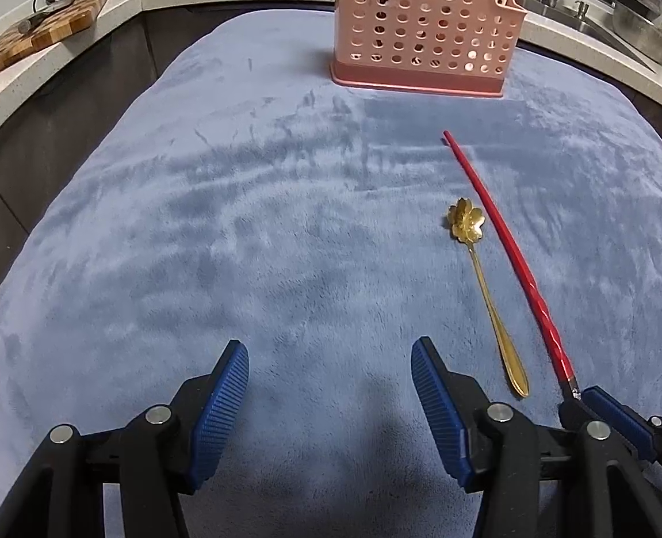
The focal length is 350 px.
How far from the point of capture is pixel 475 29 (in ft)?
0.83

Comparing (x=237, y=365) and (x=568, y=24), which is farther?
(x=568, y=24)

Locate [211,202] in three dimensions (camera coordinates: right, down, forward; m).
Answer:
(-0.074, -0.041, 0.208)

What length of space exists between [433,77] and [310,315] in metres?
0.27

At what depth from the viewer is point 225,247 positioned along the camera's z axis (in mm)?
189

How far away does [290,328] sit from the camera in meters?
0.17

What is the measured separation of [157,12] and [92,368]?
66.5 cm

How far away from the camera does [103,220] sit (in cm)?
19.8

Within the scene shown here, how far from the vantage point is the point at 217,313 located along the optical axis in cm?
16.7

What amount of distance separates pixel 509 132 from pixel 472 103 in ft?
0.17

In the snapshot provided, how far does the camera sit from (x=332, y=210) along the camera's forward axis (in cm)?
20.9

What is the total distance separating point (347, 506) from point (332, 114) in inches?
10.49

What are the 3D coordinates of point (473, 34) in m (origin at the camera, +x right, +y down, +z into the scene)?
(0.133, -0.215, 0.256)

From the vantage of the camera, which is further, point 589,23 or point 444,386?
point 589,23

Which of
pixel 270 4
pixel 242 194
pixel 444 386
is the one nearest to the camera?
pixel 444 386

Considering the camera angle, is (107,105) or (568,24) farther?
(568,24)

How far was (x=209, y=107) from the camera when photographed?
276mm

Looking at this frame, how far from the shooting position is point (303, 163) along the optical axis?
232 millimetres

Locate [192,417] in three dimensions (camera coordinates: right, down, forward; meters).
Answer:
(-0.035, 0.038, 0.080)

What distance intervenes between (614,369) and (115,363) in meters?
0.28

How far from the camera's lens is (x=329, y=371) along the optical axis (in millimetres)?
157

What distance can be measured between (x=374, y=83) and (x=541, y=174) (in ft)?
0.57

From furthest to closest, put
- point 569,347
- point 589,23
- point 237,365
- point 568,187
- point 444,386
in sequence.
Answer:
point 589,23
point 568,187
point 569,347
point 237,365
point 444,386
